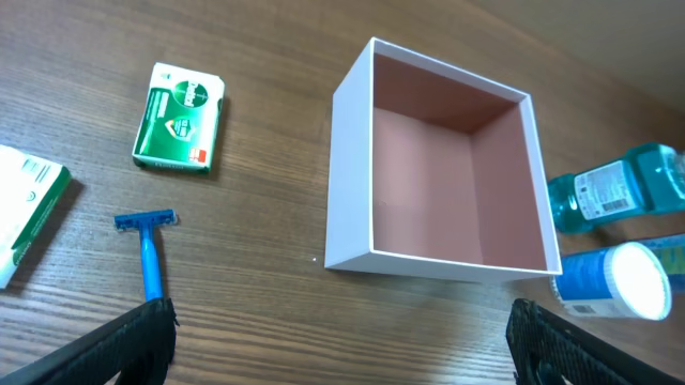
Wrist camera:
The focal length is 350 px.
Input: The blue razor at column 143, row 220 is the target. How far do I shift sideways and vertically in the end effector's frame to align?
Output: 14.8cm left, then 6.0cm down
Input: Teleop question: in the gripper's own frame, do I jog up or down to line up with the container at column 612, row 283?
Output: Down
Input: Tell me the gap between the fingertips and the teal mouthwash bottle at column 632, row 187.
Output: Roughly 43.0cm
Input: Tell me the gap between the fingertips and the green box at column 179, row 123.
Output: Roughly 24.0cm
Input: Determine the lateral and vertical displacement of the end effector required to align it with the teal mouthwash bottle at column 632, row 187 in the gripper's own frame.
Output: 31.9cm right, then 8.9cm down
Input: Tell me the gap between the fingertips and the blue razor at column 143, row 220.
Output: Roughly 22.0cm
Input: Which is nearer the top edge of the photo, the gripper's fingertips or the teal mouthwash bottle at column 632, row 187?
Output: The teal mouthwash bottle at column 632, row 187
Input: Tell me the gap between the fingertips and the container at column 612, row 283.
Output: Roughly 38.5cm
